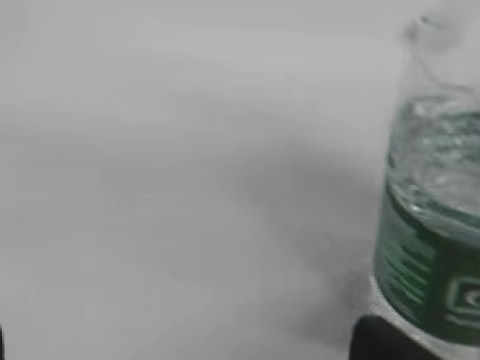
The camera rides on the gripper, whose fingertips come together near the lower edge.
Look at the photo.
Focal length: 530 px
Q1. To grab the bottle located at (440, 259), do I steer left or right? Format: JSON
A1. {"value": "right"}

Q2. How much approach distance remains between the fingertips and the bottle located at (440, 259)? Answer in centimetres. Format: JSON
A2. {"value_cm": 5.0}

